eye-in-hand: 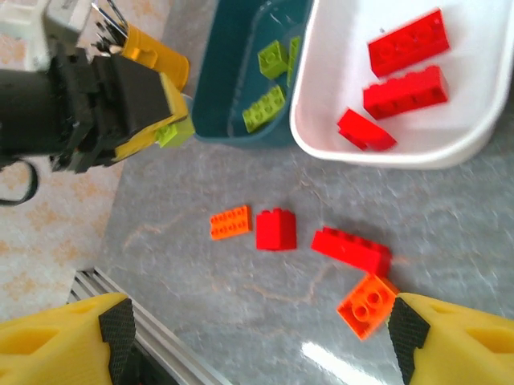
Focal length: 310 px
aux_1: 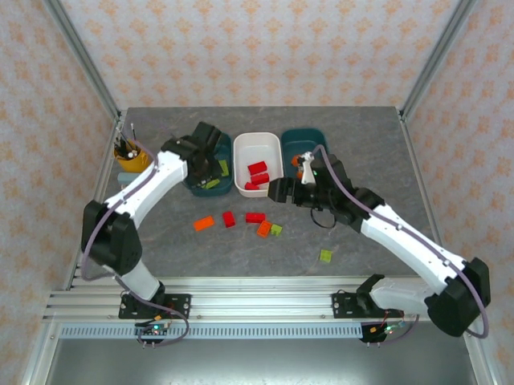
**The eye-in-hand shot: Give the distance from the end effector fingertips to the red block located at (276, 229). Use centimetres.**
Distance is 22.8 cm.

